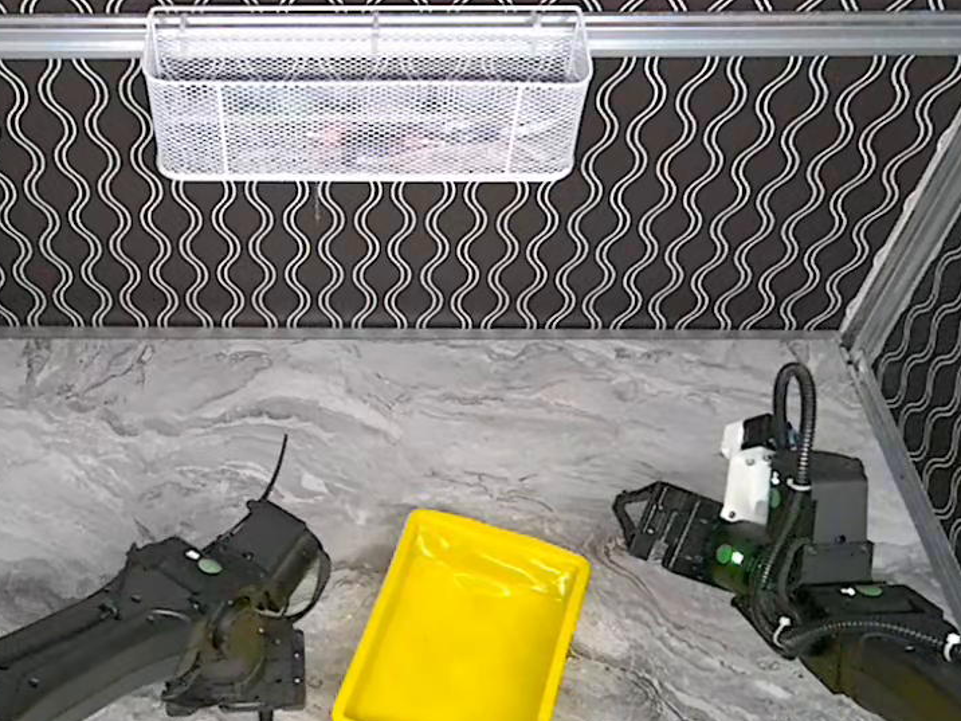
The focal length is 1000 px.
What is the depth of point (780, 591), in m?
0.688
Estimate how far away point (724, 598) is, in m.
1.005
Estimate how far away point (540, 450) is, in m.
1.120
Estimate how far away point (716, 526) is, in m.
0.806
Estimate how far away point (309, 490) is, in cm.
108.2
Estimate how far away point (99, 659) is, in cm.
55.0
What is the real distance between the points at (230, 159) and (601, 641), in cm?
57.9
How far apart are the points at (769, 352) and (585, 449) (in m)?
0.285
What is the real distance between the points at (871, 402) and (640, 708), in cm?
57.0
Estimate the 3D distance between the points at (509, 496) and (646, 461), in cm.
16.7
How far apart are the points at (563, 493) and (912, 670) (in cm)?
52.7
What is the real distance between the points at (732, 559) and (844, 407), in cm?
50.0
